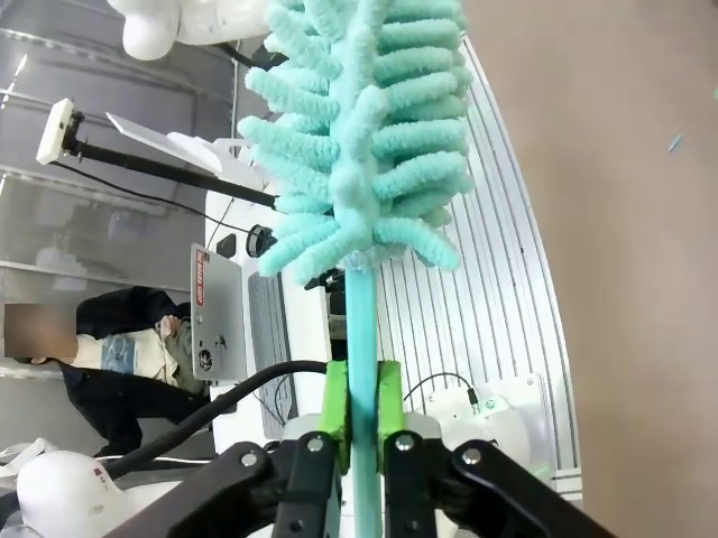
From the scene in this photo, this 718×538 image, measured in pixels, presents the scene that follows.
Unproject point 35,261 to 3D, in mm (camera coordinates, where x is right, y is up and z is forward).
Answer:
(-2427, 122, 2341)

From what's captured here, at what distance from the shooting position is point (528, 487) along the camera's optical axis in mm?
81

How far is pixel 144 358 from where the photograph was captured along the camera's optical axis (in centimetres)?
146.8

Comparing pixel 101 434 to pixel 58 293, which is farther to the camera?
pixel 58 293

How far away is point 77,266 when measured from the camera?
263.8 centimetres

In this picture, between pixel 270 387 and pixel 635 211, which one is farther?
pixel 270 387

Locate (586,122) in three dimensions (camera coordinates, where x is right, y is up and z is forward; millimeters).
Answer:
(328, 224, 487)

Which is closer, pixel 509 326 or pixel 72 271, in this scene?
pixel 509 326

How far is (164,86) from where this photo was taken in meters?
3.443

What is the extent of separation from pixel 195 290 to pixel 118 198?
267.6 centimetres

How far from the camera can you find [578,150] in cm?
49.5

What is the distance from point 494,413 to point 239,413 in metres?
0.738

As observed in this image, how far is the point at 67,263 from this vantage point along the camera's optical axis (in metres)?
2.570

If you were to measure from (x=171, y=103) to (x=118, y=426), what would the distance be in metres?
3.318

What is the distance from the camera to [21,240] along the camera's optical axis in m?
2.262

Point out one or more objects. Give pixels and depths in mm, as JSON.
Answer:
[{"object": "fluffy teal duster", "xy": [359, 135], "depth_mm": 97}]

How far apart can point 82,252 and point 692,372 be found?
349.9cm

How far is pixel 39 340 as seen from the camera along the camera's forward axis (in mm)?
1142
